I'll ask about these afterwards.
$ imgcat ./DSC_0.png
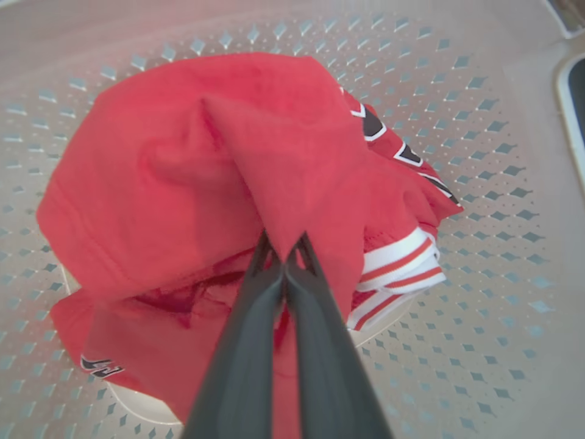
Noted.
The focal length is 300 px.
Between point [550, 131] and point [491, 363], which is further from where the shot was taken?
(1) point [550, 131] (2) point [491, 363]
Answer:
2
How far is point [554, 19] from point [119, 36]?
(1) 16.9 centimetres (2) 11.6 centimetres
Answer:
1
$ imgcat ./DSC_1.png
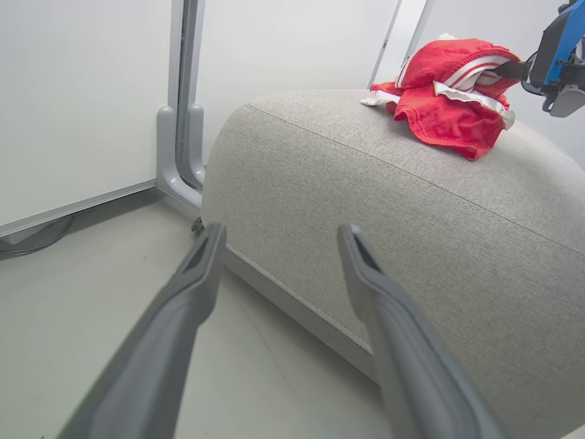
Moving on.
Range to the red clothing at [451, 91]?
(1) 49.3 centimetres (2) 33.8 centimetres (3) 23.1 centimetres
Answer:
2
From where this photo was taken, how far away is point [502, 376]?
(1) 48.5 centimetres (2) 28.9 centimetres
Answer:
2
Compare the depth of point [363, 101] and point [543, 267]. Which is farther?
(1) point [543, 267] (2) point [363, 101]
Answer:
2
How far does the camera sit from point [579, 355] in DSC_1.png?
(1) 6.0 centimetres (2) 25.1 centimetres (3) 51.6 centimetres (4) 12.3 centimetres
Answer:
2
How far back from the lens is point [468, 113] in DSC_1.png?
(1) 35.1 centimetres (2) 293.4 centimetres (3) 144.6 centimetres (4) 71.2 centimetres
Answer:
1
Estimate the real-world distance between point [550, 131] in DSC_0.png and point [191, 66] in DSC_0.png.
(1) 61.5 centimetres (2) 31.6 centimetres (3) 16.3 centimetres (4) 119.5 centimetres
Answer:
3
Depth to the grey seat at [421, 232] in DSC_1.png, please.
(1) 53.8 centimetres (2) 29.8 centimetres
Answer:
2
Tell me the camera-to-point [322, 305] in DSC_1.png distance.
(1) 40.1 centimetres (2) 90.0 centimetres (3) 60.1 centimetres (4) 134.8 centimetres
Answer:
1
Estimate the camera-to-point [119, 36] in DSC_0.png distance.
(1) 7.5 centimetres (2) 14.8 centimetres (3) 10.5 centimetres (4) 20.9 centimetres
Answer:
3
